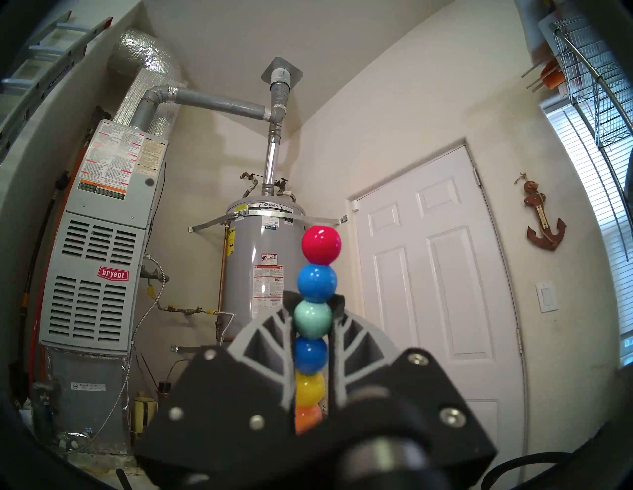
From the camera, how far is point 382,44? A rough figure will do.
~173 centimetres.

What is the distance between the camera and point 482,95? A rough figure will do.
~112 centimetres.

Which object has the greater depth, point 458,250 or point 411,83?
Point 411,83.

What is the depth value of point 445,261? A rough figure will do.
~119 centimetres.

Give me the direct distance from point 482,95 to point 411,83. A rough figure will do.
~57 centimetres.

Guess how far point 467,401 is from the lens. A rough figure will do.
~94 centimetres.

